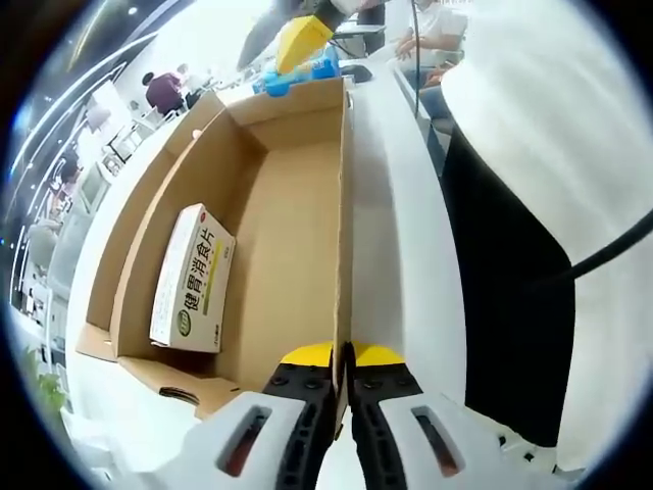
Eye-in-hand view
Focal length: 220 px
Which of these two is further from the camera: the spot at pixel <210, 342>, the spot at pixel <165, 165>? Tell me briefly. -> The spot at pixel <165, 165>, by depth.
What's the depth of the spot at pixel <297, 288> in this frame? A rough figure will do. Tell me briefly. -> I'd say 18cm.
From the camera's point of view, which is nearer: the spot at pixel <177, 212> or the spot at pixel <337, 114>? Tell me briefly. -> It's the spot at pixel <177, 212>.
